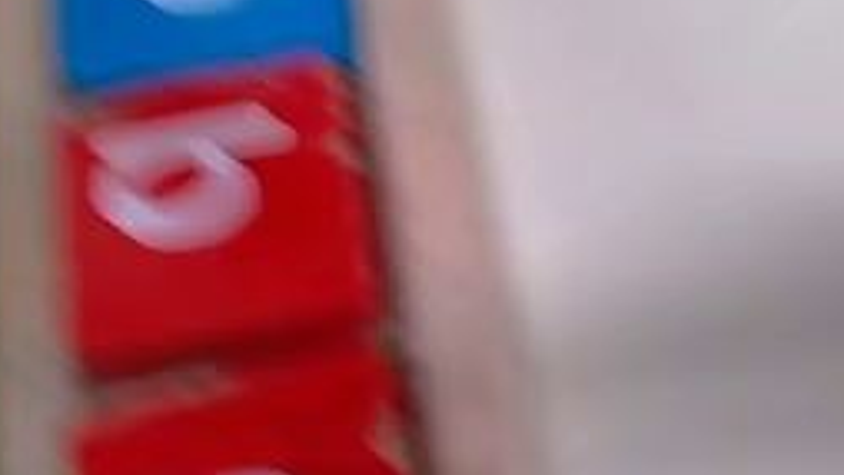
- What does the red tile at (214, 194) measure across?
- Approx. 3 cm.
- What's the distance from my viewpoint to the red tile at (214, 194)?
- Approx. 13 cm.
